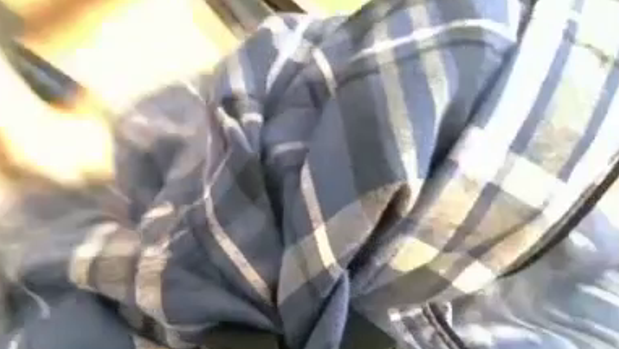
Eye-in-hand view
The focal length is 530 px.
The estimated depth of the plaid shirt at (305, 317) from the camera is 9 centimetres.
The estimated depth of the point at (488, 140) from the camera is 10 centimetres.
The distance from the point at (281, 163) to the plaid shirt at (305, 317) is 3 centimetres.
Between the point at (237, 310) and the point at (483, 135), the distance is 5 centimetres.
The depth of the point at (483, 135) is 10 centimetres.
The estimated distance from the point at (488, 140) to the point at (396, 77) is 2 centimetres.
The depth of the point at (251, 273) is 9 centimetres.
A string stretched from the point at (251, 273) to the point at (478, 47) would measure 6 centimetres.
